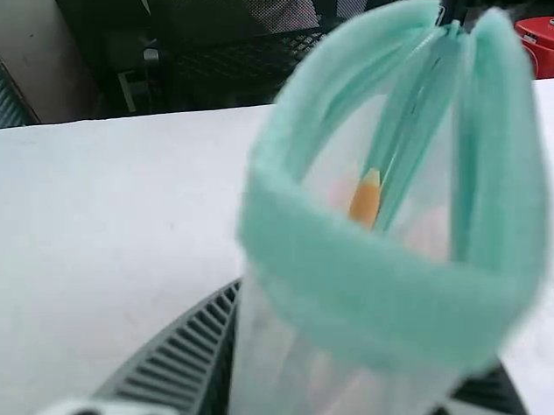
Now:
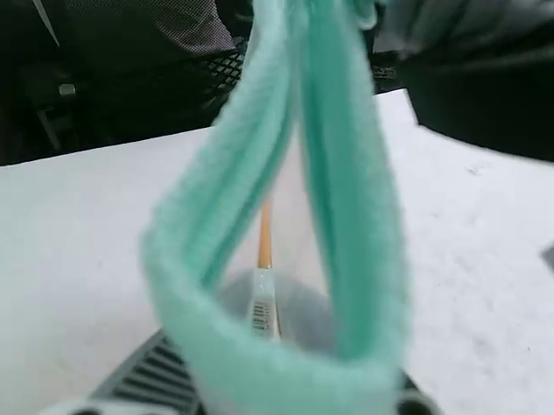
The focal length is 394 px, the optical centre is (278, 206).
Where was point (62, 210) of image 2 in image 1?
[138, 169]
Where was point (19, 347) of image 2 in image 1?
[88, 293]
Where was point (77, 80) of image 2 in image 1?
[160, 47]
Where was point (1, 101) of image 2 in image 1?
[87, 62]
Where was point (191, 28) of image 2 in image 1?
[276, 4]
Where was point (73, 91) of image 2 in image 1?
[156, 56]
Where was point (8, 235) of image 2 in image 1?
[87, 186]
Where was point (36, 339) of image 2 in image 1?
[104, 288]
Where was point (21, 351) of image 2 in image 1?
[89, 297]
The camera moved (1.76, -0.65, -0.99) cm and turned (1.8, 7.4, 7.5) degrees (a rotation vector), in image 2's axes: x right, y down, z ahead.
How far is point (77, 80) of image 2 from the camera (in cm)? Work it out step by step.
Same point in image 1: (160, 47)
Lens distortion: small
Without the rotation = (160, 47) rotated by (-1.8, -7.4, -7.5) degrees = (84, 74)
Disparity in x = 84 - 77 = 7 px, too small to triangulate
Estimated depth: about 62.0 cm
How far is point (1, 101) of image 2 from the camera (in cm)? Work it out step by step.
Same point in image 1: (87, 62)
Lens distortion: small
Without the rotation = (87, 62) rotated by (-1.8, -7.4, -7.5) degrees = (4, 96)
Disparity in y = 96 - 101 = -5 px, too small to triangulate
Estimated depth: about 91.7 cm
